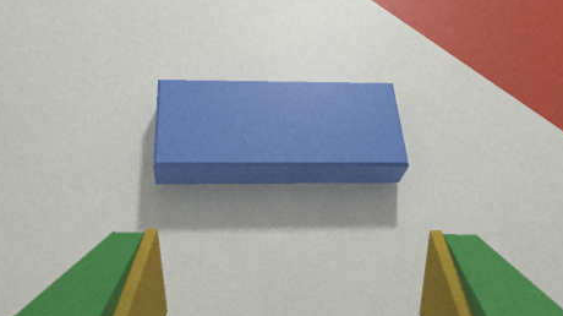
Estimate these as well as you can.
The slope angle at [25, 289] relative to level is 0 deg.
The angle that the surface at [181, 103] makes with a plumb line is 90 deg.
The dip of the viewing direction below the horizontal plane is 60 deg.
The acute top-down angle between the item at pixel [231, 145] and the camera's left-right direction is 4 deg.
